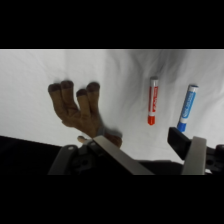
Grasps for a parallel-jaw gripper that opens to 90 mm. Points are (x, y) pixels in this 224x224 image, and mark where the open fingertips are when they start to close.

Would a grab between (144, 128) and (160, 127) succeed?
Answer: No

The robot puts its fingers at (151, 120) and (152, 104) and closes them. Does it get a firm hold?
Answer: No

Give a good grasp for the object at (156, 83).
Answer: [[144, 107], [161, 106]]

